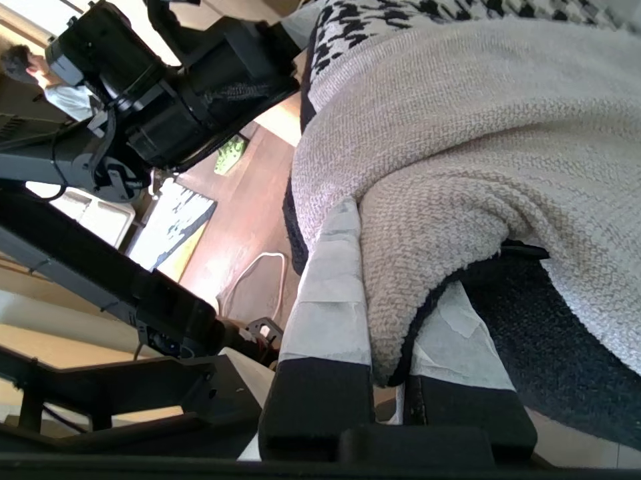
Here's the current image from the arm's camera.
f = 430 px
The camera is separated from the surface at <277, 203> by 2.09 meters.
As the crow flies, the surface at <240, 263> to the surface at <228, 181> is 0.79 meters.
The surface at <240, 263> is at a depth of 2.13 meters.
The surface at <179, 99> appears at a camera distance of 0.37 meters.
